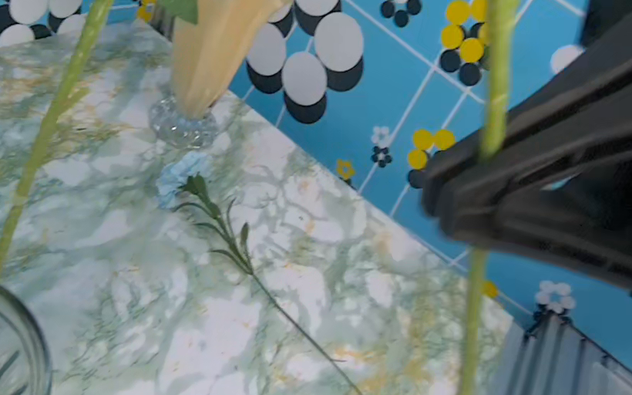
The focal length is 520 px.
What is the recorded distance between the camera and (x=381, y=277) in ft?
2.181

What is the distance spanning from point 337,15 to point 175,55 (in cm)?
26.3

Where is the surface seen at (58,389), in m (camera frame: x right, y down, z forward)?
(-0.207, 0.144, 0.393)

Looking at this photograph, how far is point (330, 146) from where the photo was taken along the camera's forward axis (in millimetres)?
822

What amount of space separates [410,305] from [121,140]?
1.321 feet

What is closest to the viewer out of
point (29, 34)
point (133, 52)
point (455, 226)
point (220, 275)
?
point (455, 226)

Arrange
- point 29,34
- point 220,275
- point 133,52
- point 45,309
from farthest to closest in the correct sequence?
point 133,52 > point 29,34 > point 220,275 > point 45,309

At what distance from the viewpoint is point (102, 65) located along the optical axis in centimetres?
70.6

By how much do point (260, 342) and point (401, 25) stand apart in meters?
0.433

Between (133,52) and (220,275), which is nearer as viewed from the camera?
(220,275)

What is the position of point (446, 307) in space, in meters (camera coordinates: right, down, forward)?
(0.157, 0.127, 0.682)

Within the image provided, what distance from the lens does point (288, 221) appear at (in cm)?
65.8

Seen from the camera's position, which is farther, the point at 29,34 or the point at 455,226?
the point at 29,34

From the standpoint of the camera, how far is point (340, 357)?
1.801ft

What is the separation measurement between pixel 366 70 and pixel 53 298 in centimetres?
50.6

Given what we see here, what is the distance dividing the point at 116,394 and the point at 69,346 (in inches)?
2.22

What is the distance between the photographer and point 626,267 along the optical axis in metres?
0.148

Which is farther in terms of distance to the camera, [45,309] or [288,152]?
[288,152]

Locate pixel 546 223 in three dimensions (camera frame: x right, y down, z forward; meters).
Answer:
(0.058, 0.006, 0.145)

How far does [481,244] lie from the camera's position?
0.140m

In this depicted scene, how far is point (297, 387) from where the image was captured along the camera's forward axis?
0.500 meters

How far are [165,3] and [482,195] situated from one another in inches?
5.91

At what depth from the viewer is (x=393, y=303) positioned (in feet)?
2.109
